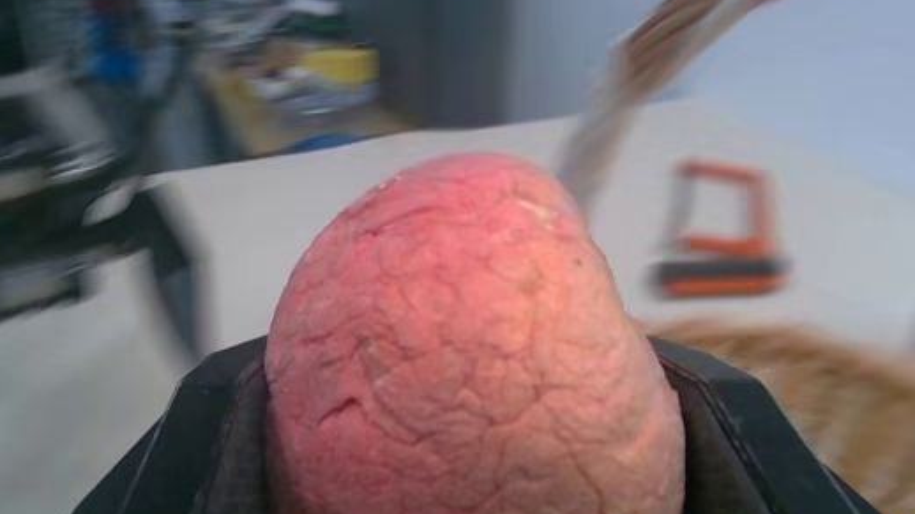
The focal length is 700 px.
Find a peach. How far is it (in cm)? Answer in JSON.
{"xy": [470, 400], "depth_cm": 6.5}
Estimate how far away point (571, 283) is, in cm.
7.2
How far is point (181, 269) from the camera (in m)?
0.21
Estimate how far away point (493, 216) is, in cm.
7.6
